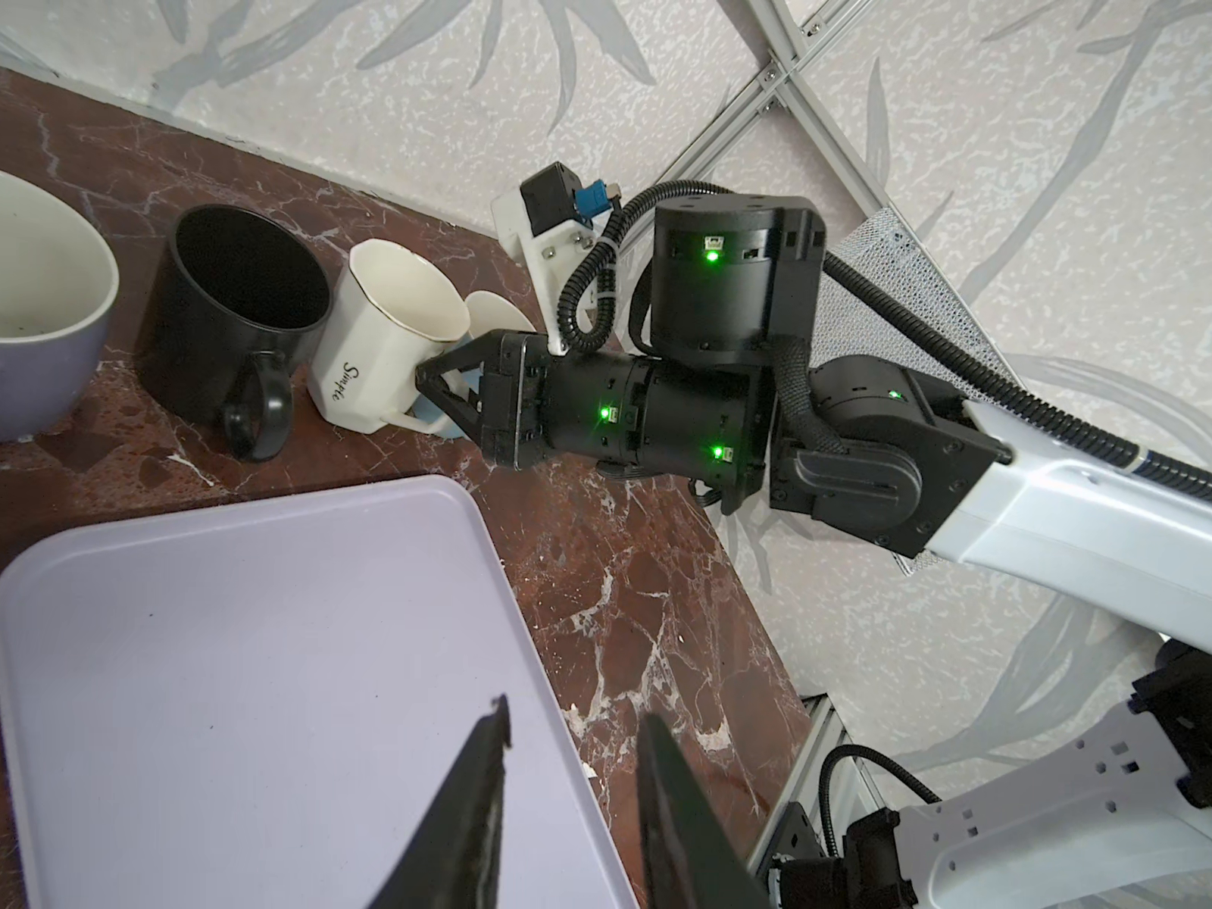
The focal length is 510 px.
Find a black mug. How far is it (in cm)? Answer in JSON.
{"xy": [232, 320], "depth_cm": 25.9}
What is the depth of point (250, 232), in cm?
30.1
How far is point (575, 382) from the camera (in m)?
0.265
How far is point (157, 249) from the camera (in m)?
0.349
